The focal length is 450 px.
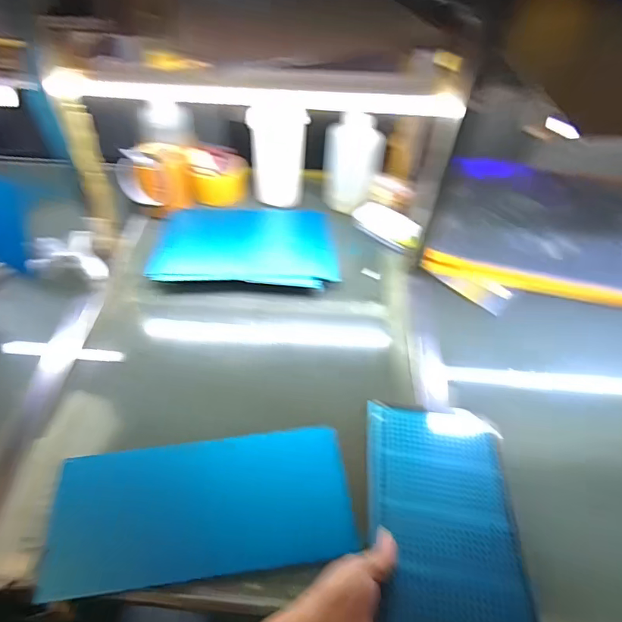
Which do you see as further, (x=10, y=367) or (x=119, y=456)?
(x=10, y=367)

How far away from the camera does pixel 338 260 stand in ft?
2.415

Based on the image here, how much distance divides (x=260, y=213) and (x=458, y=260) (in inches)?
14.24

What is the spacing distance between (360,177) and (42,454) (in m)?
0.639

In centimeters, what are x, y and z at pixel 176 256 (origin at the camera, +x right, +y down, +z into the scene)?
(-22.2, -9.0, 72.4)

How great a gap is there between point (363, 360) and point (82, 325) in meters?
0.398

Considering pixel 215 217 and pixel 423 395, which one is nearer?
pixel 423 395

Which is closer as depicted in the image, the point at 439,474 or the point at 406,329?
the point at 439,474

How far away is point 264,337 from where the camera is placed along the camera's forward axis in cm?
63.7

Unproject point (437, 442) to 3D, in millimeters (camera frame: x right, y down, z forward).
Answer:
(150, 156, 537)

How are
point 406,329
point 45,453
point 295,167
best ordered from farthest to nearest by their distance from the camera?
point 295,167, point 406,329, point 45,453

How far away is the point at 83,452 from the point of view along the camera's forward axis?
50.2cm

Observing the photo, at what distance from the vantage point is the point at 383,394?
0.575 meters

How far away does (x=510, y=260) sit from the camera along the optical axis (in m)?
0.847

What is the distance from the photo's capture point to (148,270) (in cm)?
68.4

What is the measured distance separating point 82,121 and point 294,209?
15.12 inches

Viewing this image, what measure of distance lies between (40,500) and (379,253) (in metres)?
0.576

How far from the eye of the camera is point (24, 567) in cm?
42.4

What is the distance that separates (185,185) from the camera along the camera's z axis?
0.781m

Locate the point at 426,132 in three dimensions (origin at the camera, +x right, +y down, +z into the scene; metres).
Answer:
(0.207, -0.324, 0.833)

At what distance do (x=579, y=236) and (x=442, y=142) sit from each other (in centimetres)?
29.2

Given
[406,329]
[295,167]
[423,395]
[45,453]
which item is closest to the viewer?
[45,453]

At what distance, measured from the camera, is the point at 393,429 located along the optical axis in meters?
0.546
